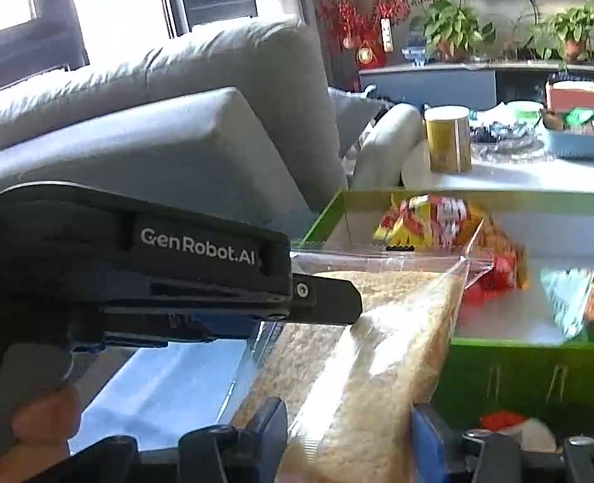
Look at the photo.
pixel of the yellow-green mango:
yellow-green mango not visible
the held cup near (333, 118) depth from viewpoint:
not in this picture
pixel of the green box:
(570, 377)
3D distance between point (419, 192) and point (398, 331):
25.2 cm
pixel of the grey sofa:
(167, 131)
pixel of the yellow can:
(448, 137)
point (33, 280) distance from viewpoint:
9.4 cm
